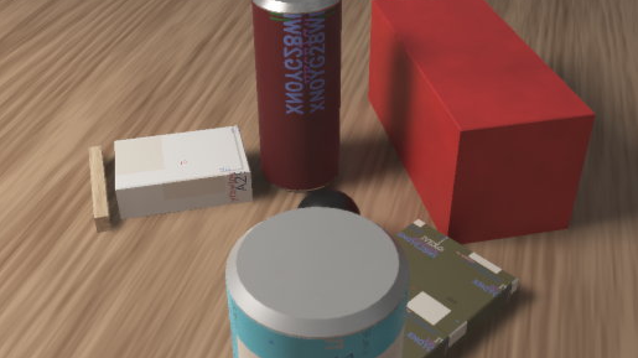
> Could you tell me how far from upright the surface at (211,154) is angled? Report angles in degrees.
About 90 deg
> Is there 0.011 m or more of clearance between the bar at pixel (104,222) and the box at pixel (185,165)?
Nope
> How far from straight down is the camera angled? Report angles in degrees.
About 53 deg
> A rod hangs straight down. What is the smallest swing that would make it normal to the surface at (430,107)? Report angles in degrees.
About 90 deg
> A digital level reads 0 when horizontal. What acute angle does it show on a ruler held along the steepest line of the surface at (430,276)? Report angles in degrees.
About 0 deg
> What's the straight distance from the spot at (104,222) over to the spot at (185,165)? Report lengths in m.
About 0.061 m
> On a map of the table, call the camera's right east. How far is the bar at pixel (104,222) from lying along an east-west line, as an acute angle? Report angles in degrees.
About 73 deg
